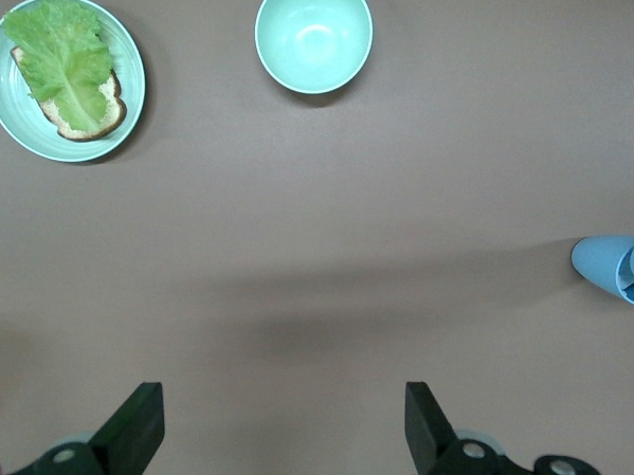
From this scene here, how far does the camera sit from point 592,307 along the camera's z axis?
1.880 ft

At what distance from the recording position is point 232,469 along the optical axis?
60.8 centimetres

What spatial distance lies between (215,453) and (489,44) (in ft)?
2.241

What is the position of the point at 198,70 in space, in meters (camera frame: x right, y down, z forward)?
(-0.154, -0.217, 0.527)

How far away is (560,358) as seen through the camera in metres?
0.583

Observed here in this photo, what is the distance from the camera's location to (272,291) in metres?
0.569

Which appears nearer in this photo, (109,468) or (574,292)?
(109,468)

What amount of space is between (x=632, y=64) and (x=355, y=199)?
39.3 centimetres

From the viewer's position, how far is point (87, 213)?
1.814ft

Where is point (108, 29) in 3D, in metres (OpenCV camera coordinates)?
(-0.264, -0.264, 0.510)

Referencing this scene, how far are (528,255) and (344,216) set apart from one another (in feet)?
0.847

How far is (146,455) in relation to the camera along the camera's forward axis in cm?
13.5

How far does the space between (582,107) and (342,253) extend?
367 millimetres

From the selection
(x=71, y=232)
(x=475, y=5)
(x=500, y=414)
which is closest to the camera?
(x=475, y=5)

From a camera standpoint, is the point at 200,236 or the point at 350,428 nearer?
the point at 200,236

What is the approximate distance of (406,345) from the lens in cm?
58.0

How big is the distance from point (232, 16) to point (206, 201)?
240 mm

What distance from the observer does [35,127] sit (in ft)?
1.731

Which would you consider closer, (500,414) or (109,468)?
(109,468)

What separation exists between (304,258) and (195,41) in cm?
31.6

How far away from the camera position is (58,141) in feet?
1.740

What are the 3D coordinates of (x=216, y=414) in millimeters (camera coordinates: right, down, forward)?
(-147, 258, 595)

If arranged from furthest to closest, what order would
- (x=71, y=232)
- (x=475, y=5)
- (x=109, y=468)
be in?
(x=71, y=232), (x=475, y=5), (x=109, y=468)
